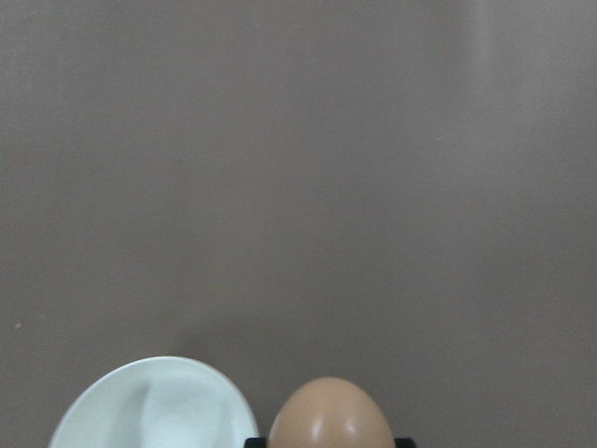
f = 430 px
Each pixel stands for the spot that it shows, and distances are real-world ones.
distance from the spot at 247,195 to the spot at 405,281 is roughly 14 centimetres
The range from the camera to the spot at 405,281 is 33 centimetres.
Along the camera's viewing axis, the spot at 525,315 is 33 centimetres out.
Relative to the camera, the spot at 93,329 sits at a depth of 30 centimetres.
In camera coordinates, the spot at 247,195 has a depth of 33 centimetres.
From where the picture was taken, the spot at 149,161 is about 33 centimetres away.
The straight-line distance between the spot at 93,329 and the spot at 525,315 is 32 centimetres.
